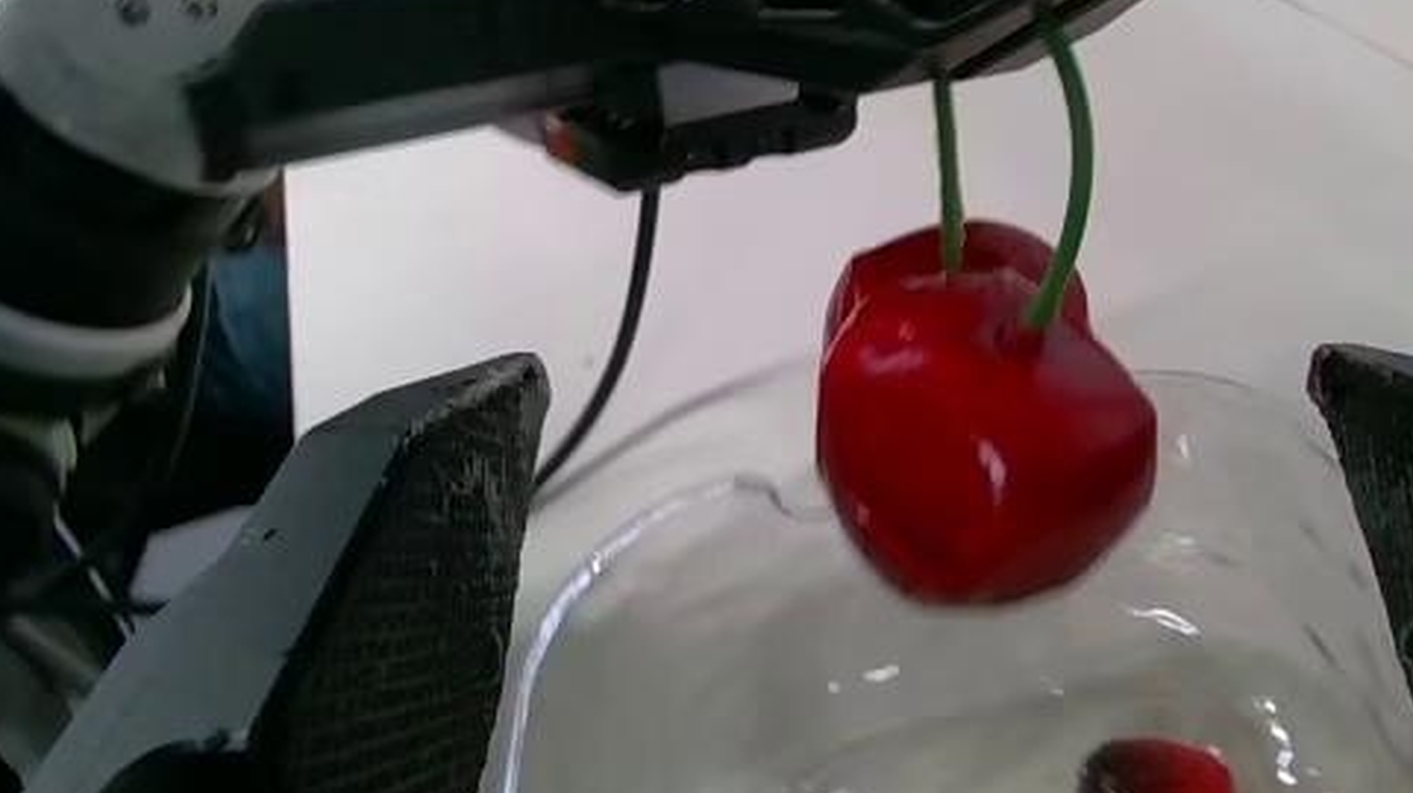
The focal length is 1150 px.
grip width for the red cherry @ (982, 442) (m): 0.028
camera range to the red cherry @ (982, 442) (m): 0.090
